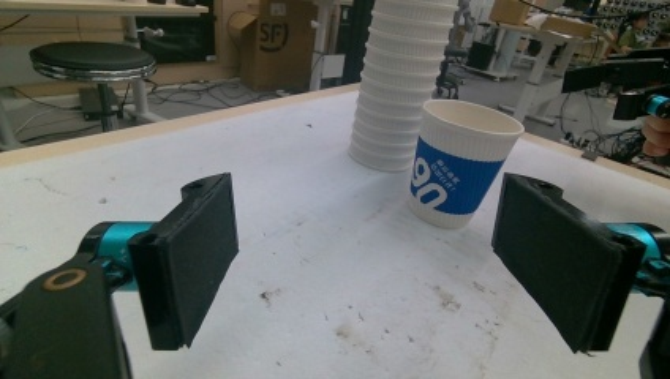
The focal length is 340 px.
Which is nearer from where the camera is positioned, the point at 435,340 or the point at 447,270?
the point at 435,340

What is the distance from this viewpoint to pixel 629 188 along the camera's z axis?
0.43 m

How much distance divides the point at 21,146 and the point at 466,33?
4807 mm

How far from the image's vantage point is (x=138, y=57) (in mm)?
1062

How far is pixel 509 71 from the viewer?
190.53 inches

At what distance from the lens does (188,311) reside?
0.250 ft

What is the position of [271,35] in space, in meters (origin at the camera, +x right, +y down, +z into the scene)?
(-0.462, -1.109, 2.460)

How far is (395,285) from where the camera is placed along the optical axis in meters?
0.23

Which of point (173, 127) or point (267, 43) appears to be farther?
point (267, 43)

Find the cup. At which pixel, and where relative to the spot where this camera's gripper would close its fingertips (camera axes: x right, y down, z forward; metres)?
(462, 171), offset (0.087, -0.021, 0.148)

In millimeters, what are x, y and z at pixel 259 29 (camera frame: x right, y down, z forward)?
(-528, -1126, 2398)

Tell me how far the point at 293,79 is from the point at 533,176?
8.307ft

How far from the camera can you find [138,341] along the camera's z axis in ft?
0.56

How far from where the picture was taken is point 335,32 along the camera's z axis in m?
2.55

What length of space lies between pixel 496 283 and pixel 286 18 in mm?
2607

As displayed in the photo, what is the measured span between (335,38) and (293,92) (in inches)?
20.37

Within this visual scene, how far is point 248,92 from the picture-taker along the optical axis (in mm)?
2580

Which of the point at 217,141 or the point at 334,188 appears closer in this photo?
the point at 334,188
